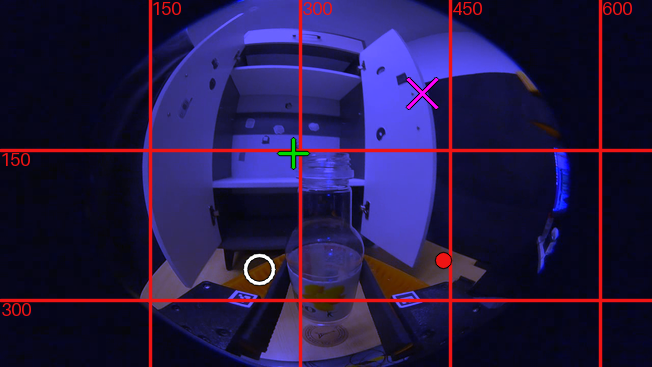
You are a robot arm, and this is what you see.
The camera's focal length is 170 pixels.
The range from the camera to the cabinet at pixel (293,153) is 670 mm.
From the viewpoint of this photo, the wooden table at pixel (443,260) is 434 mm away.
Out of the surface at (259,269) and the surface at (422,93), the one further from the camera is the surface at (422,93).
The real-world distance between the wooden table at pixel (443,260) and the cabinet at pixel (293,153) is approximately 791 mm.
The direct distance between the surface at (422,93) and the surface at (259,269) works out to 418 mm.
